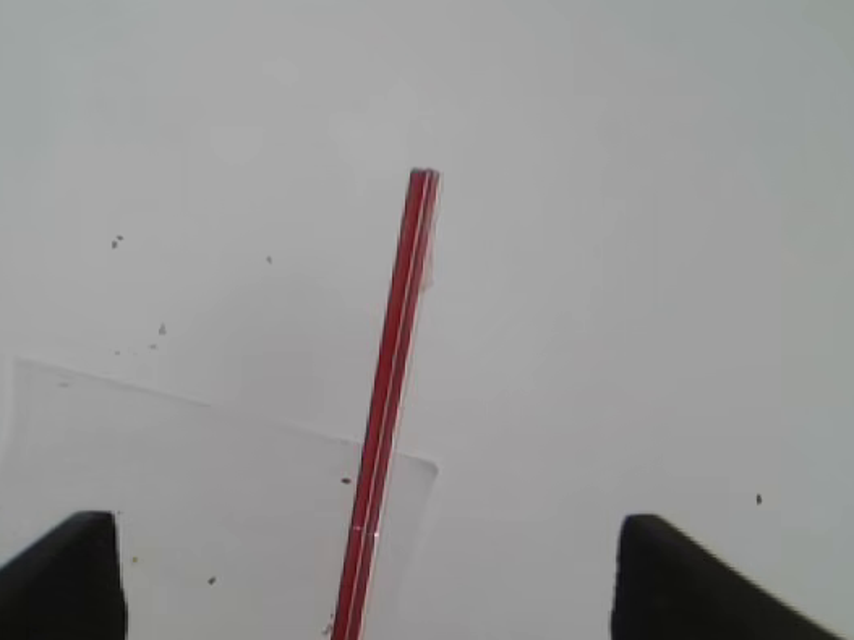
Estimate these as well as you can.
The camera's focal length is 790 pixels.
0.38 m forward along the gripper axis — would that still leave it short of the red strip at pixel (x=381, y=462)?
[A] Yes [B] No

[B] No

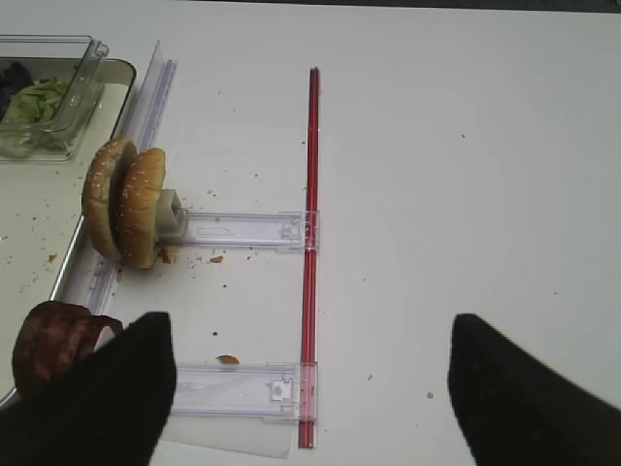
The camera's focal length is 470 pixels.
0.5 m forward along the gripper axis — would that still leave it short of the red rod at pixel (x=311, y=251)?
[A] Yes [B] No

[B] No

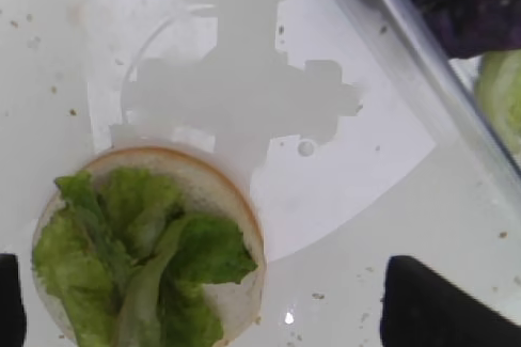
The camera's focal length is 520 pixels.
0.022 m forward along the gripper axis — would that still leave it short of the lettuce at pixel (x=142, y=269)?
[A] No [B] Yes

[B] Yes

